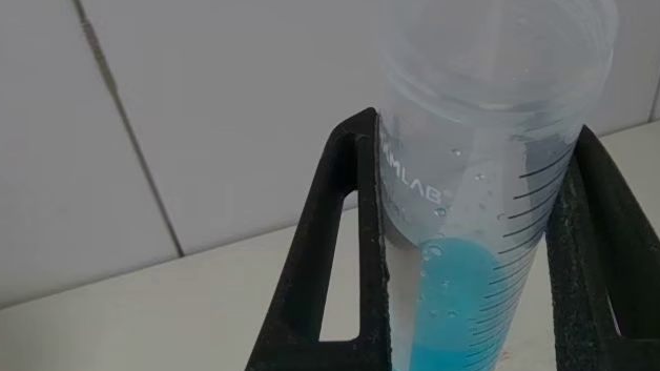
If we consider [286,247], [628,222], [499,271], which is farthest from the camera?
[286,247]

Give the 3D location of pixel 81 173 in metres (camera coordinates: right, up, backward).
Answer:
(-0.155, 0.008, -0.448)

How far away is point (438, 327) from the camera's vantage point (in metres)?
0.127

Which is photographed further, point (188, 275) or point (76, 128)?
point (188, 275)

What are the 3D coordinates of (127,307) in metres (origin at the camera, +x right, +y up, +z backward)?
(-0.139, -0.084, -0.495)

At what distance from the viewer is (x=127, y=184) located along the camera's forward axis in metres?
0.462

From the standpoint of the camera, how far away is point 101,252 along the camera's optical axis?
1.632ft

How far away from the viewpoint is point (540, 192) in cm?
10.4

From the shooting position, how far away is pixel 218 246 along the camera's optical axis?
525 mm

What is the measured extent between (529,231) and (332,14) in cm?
32.3

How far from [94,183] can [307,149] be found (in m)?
0.140

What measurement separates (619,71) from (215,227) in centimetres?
33.0

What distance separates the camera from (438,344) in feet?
0.429

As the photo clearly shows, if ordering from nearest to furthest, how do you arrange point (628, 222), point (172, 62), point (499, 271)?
1. point (628, 222)
2. point (499, 271)
3. point (172, 62)

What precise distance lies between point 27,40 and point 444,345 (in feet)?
1.070

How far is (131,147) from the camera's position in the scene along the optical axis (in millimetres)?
443

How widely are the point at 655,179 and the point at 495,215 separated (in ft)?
1.547

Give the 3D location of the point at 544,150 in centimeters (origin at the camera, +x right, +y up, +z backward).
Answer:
(3.2, 0.5, -9.7)

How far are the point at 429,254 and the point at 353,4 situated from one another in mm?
320

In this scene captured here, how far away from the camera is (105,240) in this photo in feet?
1.608

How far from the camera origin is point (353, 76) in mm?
447

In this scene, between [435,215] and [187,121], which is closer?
[435,215]

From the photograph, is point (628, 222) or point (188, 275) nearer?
point (628, 222)
